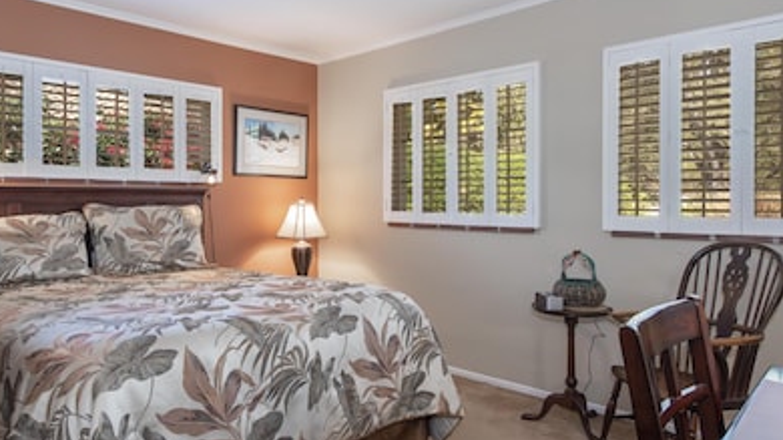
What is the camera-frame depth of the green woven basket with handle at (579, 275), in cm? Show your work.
Edges: (578, 249), (578, 308)
Actual size parallel to the image plane ≈ 30.8 cm
Size in pixels = 308 − 249 = 59 px
Focal length ≈ 610 px
Depth = focal length × actual size ÷ size in pixels = 610 × 30.8 ÷ 59 = 318.4 cm
